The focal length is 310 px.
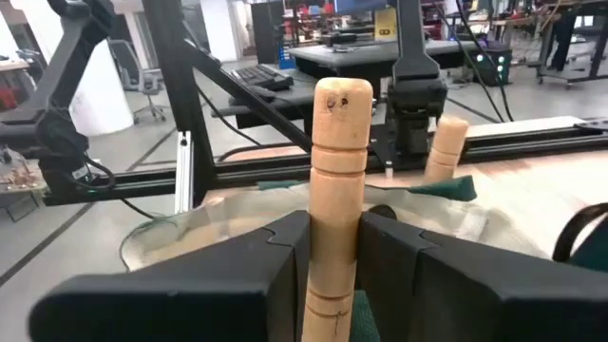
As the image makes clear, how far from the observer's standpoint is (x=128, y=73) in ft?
13.371

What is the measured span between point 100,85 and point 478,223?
13.858ft

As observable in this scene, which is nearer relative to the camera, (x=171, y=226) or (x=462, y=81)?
(x=171, y=226)

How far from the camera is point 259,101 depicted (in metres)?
0.471

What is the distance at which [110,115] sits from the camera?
143.85 inches

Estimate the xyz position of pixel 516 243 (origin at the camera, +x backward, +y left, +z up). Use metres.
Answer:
(-0.156, -0.107, -0.036)

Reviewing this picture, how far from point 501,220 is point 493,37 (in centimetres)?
592.7

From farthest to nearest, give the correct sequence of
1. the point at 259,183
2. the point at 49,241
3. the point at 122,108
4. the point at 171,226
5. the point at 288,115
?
the point at 122,108 > the point at 49,241 > the point at 288,115 > the point at 259,183 > the point at 171,226

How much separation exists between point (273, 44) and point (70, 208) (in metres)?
3.724

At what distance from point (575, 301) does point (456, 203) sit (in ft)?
0.502

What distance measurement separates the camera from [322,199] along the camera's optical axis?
9.6cm

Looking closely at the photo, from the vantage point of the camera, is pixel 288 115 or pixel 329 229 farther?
pixel 288 115

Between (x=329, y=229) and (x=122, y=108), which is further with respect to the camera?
(x=122, y=108)

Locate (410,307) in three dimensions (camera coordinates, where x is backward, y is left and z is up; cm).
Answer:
(-6.6, -2.3, -2.9)

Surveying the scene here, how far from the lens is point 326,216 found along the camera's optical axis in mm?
97

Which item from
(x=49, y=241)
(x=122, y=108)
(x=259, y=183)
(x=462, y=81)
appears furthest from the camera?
(x=462, y=81)

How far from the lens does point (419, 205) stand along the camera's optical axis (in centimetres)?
19.0

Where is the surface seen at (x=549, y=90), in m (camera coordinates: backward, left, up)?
(-4.030, -3.222, 1.089)

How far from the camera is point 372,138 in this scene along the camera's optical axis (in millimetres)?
608

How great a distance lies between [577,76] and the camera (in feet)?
13.454

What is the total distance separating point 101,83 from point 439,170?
13.794ft

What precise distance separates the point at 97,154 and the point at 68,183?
3.224 metres

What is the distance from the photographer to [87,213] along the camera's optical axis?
2.211 m
